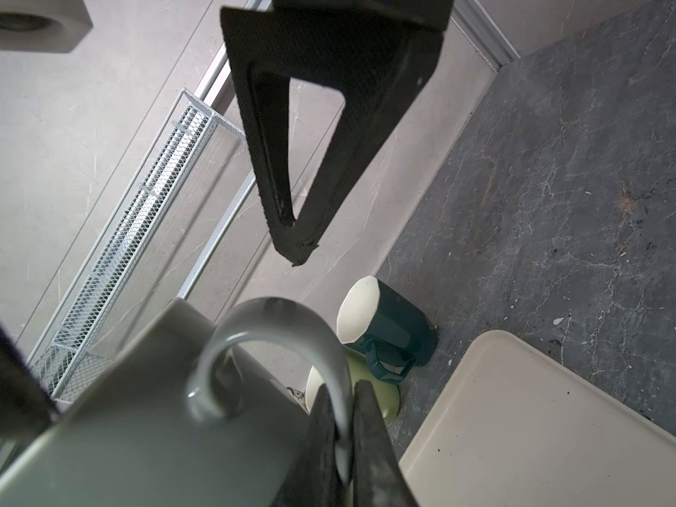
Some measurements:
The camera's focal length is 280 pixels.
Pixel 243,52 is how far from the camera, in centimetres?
Somewhere near 8.7 cm.
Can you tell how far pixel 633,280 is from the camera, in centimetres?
Estimated at 22.5 cm.
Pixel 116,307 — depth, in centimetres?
Its depth is about 51.6 cm.
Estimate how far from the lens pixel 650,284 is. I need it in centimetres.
21.5 cm or so.
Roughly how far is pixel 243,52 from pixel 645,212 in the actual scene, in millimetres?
roughly 333 mm
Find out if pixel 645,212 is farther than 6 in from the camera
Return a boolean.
True
